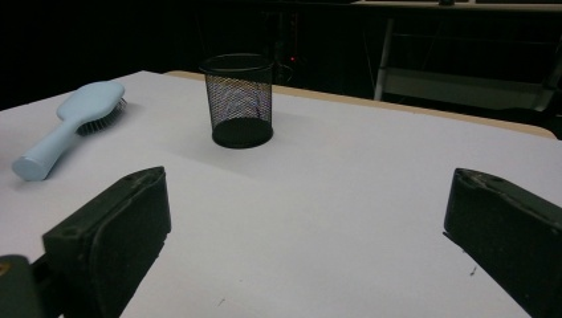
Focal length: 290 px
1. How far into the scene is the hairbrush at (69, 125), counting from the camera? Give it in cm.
about 35.9 cm
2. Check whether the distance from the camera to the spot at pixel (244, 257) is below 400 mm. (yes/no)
yes
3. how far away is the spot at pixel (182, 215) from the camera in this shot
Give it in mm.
about 260 mm
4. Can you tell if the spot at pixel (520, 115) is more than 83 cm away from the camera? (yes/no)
yes
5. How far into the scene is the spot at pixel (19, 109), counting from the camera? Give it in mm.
about 476 mm
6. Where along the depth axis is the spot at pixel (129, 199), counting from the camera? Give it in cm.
about 6.8 cm
